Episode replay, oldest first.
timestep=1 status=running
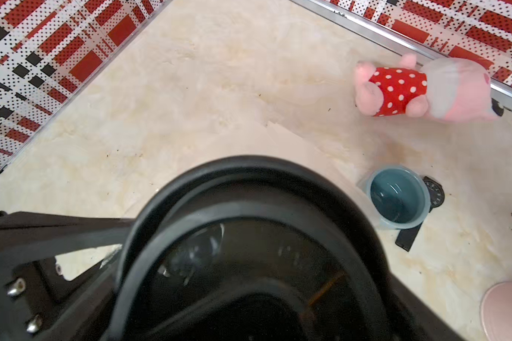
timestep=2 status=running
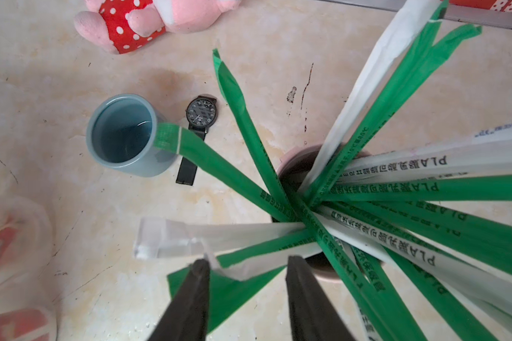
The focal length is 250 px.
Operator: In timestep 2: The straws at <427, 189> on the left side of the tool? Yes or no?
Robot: No
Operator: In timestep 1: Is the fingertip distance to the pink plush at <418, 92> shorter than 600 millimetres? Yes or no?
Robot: Yes
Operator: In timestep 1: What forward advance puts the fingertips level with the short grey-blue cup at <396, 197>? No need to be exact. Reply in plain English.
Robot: The short grey-blue cup at <396, 197>: 236 millimetres.
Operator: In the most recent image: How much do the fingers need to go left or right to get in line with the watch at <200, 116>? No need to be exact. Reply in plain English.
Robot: Should be 61 millimetres to the left.
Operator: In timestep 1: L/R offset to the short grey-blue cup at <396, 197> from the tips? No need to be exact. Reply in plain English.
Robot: 222 millimetres to the right, more or less.
